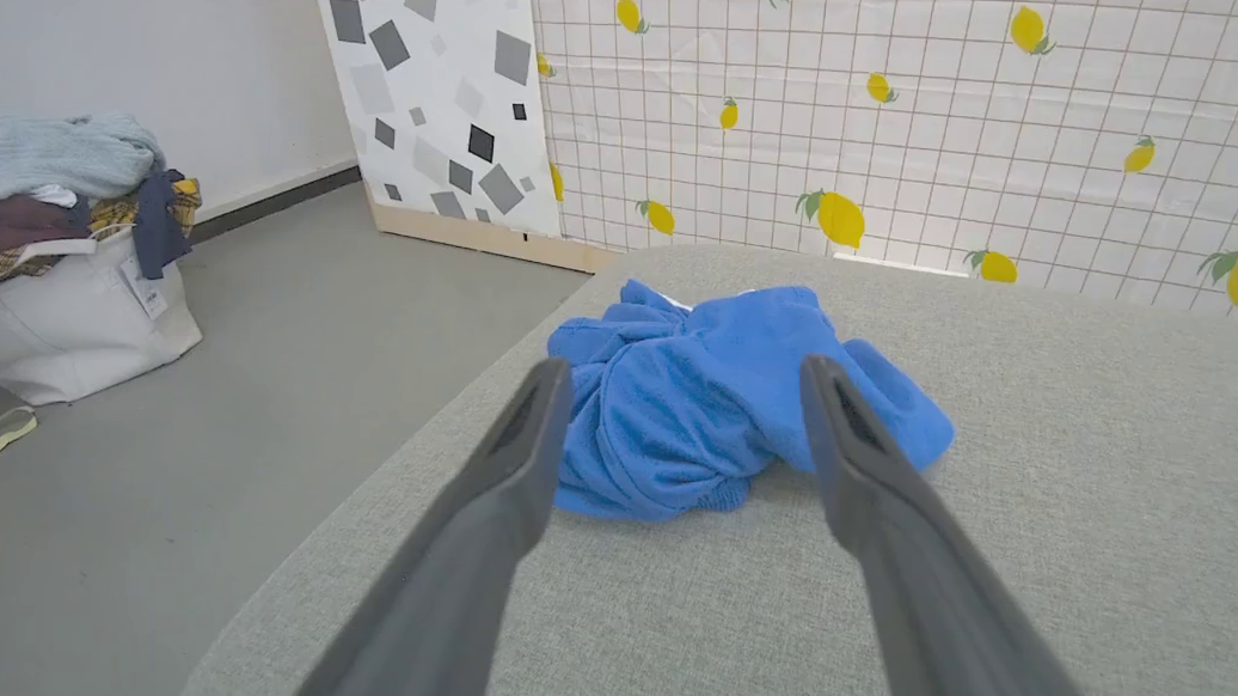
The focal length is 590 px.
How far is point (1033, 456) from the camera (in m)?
0.288
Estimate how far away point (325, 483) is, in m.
0.808
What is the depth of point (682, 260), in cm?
53.2
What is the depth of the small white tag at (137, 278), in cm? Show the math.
Actual size ≈ 10.5 cm
Opposite edges: (125, 259), (161, 314)
Size in the image = √((161 - 125)² + (314 - 259)²) = 66 px
Depth = focal length × actual size / size in the image = 590 × 10.5 / 66 = 93.9 cm
